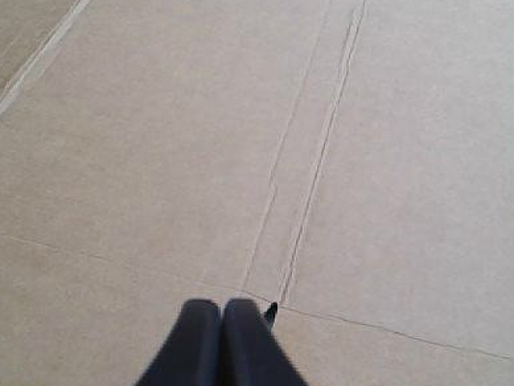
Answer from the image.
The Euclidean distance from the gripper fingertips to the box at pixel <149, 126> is 241 mm.
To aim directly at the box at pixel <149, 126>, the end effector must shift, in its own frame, down.
